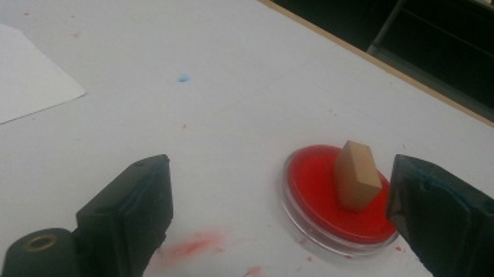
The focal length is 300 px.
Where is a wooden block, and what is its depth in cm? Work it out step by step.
Position in the image: (355, 172)
Opposite edges: (348, 142), (364, 207)
Apparent span = √((364 - 348)² + (207 - 142)²) = 67 px
Real span ≈ 3.9 cm
Depth = focal length × real span / apparent span = 300 × 3.9 / 67 = 17.5 cm
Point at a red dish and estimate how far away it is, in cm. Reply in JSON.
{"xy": [322, 205], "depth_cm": 16.8}
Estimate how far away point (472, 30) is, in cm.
131.9
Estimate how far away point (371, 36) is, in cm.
156.9
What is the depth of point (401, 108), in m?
0.34
